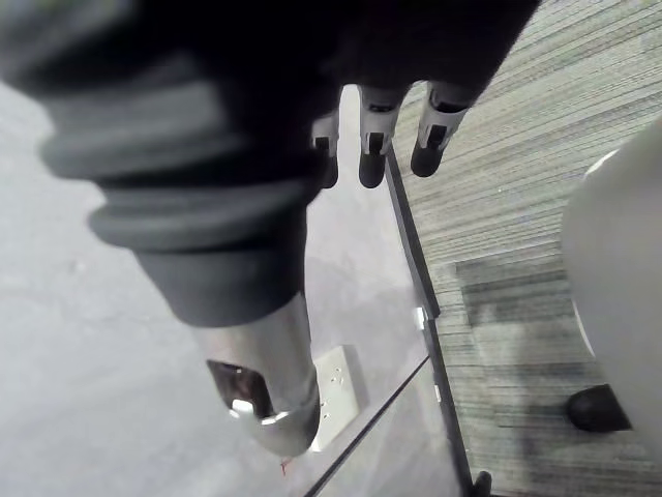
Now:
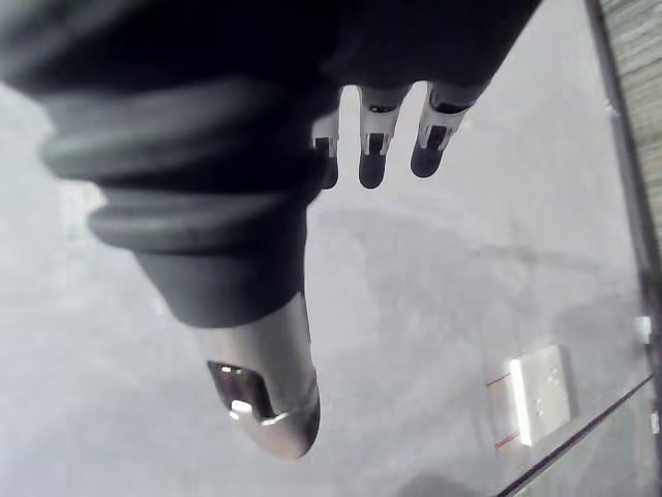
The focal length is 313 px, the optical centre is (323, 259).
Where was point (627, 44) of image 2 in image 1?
hidden
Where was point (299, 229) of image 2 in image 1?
on the gripper
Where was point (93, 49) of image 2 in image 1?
on the gripper
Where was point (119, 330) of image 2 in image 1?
out of view
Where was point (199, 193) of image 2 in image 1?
on the gripper
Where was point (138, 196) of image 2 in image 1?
on the gripper
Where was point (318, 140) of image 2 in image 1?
on the gripper
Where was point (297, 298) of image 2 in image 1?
on the gripper
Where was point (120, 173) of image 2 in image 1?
on the gripper
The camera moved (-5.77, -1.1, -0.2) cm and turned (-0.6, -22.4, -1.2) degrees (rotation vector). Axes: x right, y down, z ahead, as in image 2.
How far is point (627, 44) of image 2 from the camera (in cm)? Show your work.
Match in image 1: hidden, so can't triangulate
Depth by eye ≈ 50.1 cm
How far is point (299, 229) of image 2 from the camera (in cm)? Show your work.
Match in image 1: it moves with the camera, so can't triangulate
Depth by eye ≈ 6.4 cm
